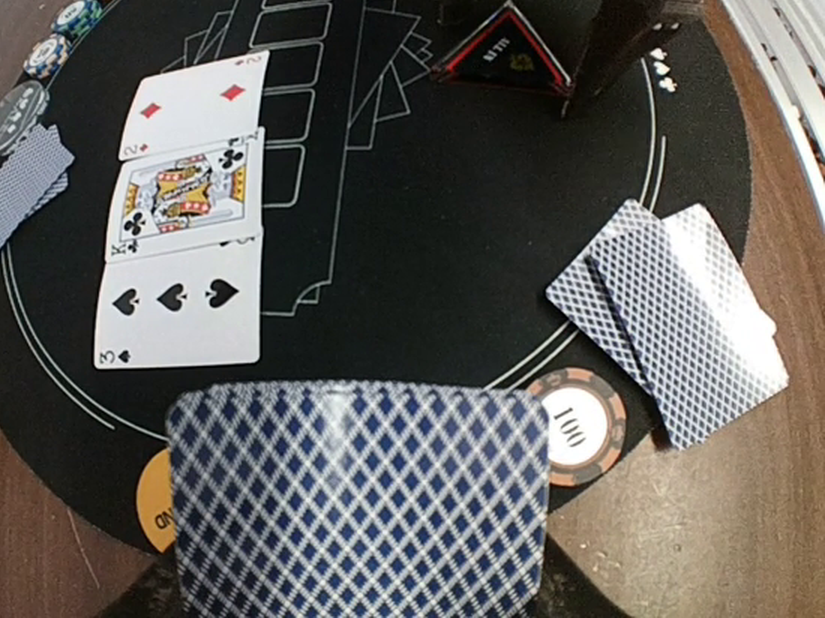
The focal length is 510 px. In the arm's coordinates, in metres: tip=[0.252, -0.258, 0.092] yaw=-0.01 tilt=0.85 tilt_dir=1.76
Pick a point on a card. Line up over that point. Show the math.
Card: pixel (186, 198)
Going straight down, the gripper lands at: (363, 534)
Error right in the picture ≈ -0.104 m
Error up in the picture ≈ 0.136 m
Picture right, in the arm's axes = (cos(yaw), sin(yaw)) = (cos(-0.01), sin(-0.01)) = (1.000, -0.010)
Picture up, in the arm's axes = (-sin(yaw), cos(yaw)) = (0.010, 1.000)
Move = error right * picture right + error up * picture up = -0.104 * (1.000, -0.010) + 0.136 * (0.010, 1.000) = (-0.103, 0.137) m
Target = tip + move = (0.252, -0.258) + (-0.103, 0.137) = (0.149, -0.121) m
Length of the move = sqrt((-0.103)^2 + 0.137^2) = 0.171 m
Lined up already (within 0.02 m)? 0.171 >= 0.02, so no
